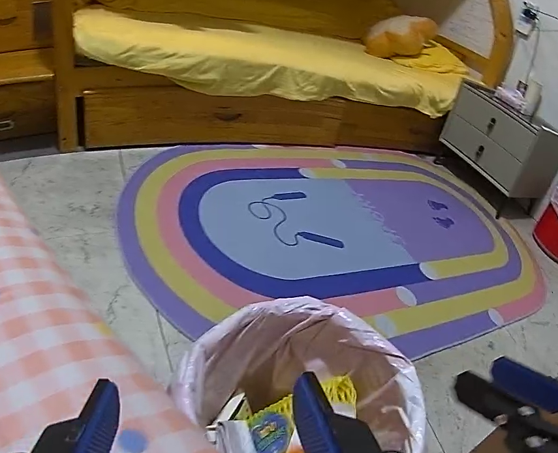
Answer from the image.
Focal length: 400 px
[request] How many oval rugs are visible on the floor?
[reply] There is one oval rug.
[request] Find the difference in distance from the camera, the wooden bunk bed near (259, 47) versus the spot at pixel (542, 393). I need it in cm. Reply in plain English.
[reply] Close to 110.8cm.
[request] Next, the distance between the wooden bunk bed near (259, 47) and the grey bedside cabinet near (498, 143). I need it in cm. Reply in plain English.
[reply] Best guess: 100.3cm.
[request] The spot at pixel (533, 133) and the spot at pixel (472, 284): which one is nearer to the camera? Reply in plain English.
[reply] The spot at pixel (472, 284), by the look of it.
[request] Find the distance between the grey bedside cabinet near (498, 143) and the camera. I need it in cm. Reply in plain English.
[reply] The depth is 146.1cm.
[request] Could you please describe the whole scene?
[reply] A wooden bed with yellow bedding stands against the far side of a room, with a grey cabinet near its right end. A multicoloured oval rug lies on the pale tiled floor, and a pink checked fabric covers a surface on the left. In the foreground, dark gripper fingers are visible around an open bin that has a pale liner and some rubbish inside.
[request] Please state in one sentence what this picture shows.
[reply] The picture shows a bedroom viewed from above a lined waste bin, with a colourful oval rug on the floor and a wooden bed beyond it.
